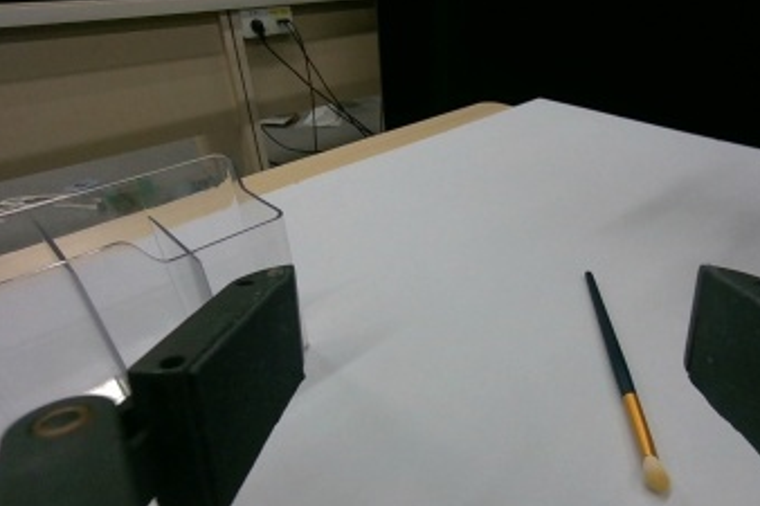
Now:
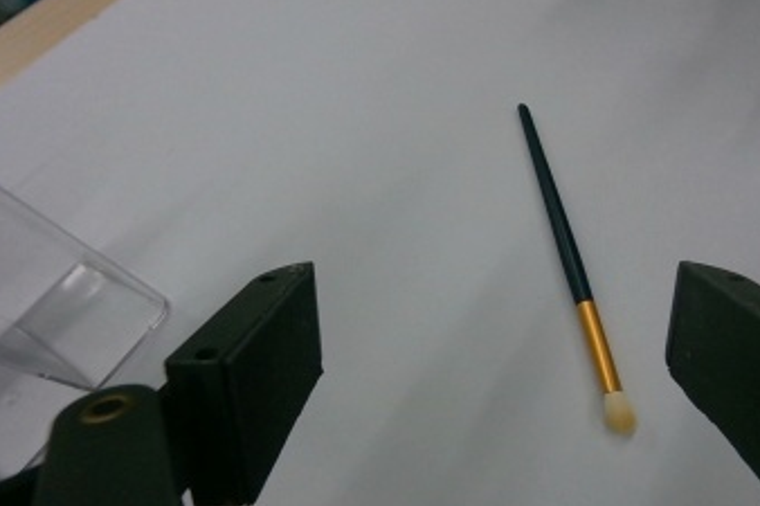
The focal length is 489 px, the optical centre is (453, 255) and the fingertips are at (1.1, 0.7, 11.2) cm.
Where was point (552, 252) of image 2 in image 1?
[604, 361]
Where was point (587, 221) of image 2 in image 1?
[636, 348]
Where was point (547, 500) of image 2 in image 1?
out of view
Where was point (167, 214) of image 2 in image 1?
[319, 293]
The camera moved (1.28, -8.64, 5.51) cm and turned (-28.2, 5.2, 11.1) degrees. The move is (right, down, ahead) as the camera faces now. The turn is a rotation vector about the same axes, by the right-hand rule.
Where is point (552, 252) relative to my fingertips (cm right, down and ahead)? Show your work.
Match in image 1: (604, 361)
Lens distortion: small
Without the rotation = (604, 361) rotated by (28.2, -5.2, -11.1) degrees = (553, 89)
Shift in y = 89 - 252 = -163 px
Pixels from centre = 89 - 255 = -166 px
Depth = (focal length * move down - pixels from centre * move ahead) / shift = (489 * (-8.64) - (-166) * 5.51) / (-163) = (-4224.96 - (-914.66)) / (-163) = -3310.3 / (-163) = 20.3 cm
Right of the camera = (x - centre x) * depth / focal length = (552 - 453) * 20.3 / 489 = 4.1 cm
Down from the camera = (y - centre y) * depth / focal length = (252 - 255) * 20.3 / 489 = -0.1 cm
Offset = (right, down, depth) - fingertips = (4.1, -0.1, 20.3) - (1.1, 0.7, 11.2) = (3.0, -0.8, 9.1) cm
Would the fingertips close on that exact spot? no
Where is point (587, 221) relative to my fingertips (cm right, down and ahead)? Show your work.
Match in image 1: (636, 348)
Lens distortion: small
Without the rotation = (636, 348) rotated by (28.2, -5.2, -11.1) degrees = (584, 69)
Shift in y = 69 - 221 = -152 px
Pixels from centre = 69 - 255 = -186 px
Depth = (focal length * move down - pixels from centre * move ahead) / shift = (489 * (-8.64) - (-186) * 5.51) / (-152) = (-4224.96 - (-1024.86)) / (-152) = -3200.1 / (-152) = 21.1 cm
Right of the camera = (x - centre x) * depth / focal length = (587 - 453) * 21.1 / 489 = 5.8 cm
Down from the camera = (y - centre y) * depth / focal length = (221 - 255) * 21.1 / 489 = -1.5 cm
Offset = (right, down, depth) - fingertips = (5.8, -1.5, 21.1) - (1.1, 0.7, 11.2) = (4.7, -2.2, 9.9) cm
Would the fingertips close on that exact spot? no
